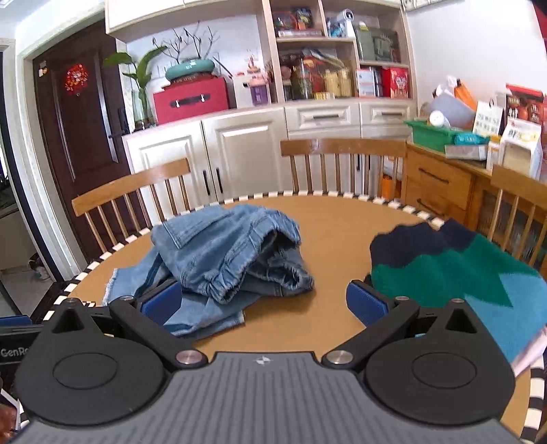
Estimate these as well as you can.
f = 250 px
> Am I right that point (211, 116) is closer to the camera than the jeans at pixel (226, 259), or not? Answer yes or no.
no
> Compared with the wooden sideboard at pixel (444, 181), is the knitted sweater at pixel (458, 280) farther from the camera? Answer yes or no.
no
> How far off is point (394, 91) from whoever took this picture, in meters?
approx. 1.206 m
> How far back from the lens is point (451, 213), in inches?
approx. 29.9 in
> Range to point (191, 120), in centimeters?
approx. 116.0 cm
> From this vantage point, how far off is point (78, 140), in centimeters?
approx. 150.0 cm
